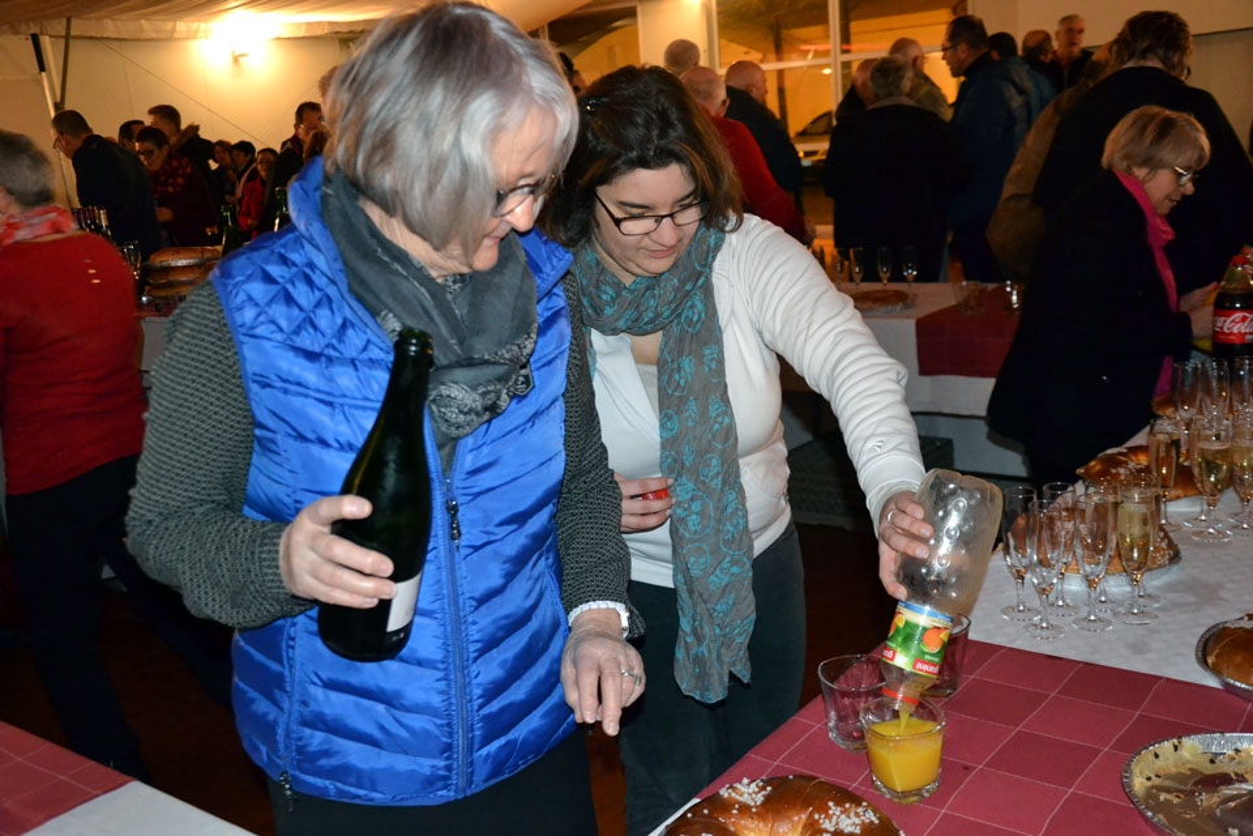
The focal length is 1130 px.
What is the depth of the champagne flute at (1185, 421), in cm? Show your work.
Edges: (1194, 359), (1184, 463)
Real size: about 21.2 cm
Size in the image = sqrt((1194 - 1184)^2 + (463 - 359)^2) = 104 px
Distance from the camera = focal length * real size / size in the image = 1130 * 21.2 / 104 = 230.3 cm
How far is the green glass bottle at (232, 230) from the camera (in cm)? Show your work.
Edges: (226, 205), (234, 251)
Real size: about 19.3 cm
Size in the image = sqrt((234 - 226)^2 + (251 - 205)^2) = 47 px
Distance from the camera = focal length * real size / size in the image = 1130 * 19.3 / 47 = 464.0 cm
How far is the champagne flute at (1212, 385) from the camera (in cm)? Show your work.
Edges: (1215, 359), (1213, 418)
Real size: about 11.6 cm
Size in the image = sqrt((1215 - 1213)^2 + (418 - 359)^2) = 59 px
Distance from the camera = focal length * real size / size in the image = 1130 * 11.6 / 59 = 222.2 cm
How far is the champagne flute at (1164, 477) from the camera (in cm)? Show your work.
Edges: (1164, 419), (1163, 524)
Real size: about 18.2 cm
Size in the image = sqrt((1164 - 1163)^2 + (524 - 419)^2) = 105 px
Distance from the camera = focal length * real size / size in the image = 1130 * 18.2 / 105 = 195.9 cm
